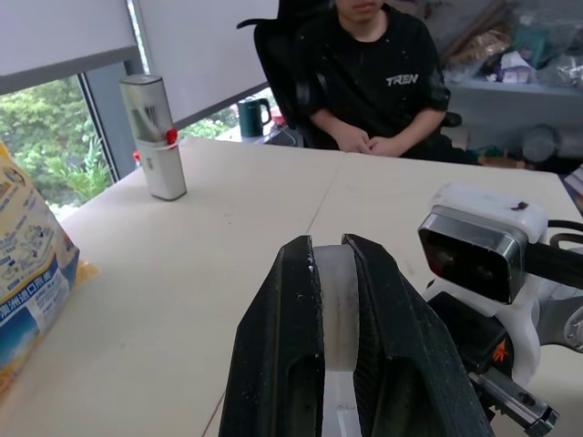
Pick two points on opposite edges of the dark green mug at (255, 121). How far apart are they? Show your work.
Physical span ≈ 13.8 cm
Edge pixels: (253, 101), (257, 136)
Apparent span = √((257 - 253)² + (136 - 101)²) = 35 px
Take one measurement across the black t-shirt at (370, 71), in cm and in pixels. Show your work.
Physical span ≈ 40.9 cm
Edge pixels: (296, 76), (439, 68)
Apparent span = √((439 - 296)² + (76 - 68)²) = 143 px
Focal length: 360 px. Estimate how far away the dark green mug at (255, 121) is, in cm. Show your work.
Distance = focal length × physical span / apparent span = 360 × 13.8 / 35 = 141.9 cm
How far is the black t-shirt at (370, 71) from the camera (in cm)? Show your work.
Distance = focal length × physical span / apparent span = 360 × 40.9 / 143 = 103.0 cm
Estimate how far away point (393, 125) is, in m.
1.02
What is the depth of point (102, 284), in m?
0.42
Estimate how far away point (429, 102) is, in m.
1.01
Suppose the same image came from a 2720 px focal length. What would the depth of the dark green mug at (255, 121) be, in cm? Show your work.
Distance = focal length × physical span / apparent span = 2720 × 13.8 / 35 = 1072.5 cm
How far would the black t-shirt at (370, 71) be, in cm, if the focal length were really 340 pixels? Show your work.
Distance = focal length × physical span / apparent span = 340 × 40.9 / 143 = 97.2 cm
